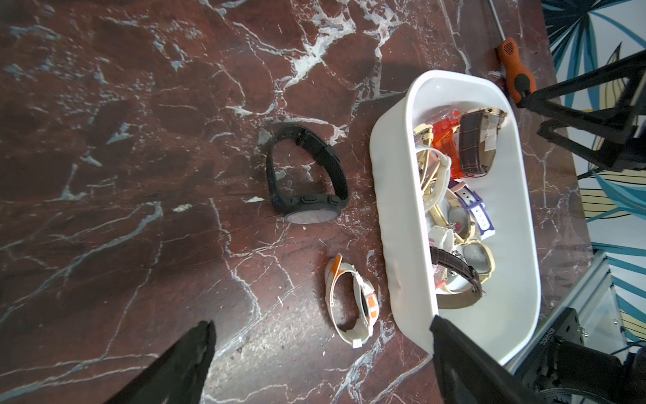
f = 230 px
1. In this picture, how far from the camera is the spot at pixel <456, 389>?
8.0 cm
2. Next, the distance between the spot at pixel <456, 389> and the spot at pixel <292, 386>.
14.7 cm
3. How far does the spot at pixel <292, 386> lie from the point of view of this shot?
18.2 cm
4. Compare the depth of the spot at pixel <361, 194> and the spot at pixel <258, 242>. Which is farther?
the spot at pixel <361, 194>
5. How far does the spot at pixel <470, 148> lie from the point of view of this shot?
22.3 cm
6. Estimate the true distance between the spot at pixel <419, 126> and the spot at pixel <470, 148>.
5.5 cm
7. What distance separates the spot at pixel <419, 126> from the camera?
21.9 cm
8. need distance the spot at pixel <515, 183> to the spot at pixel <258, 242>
27.2 cm
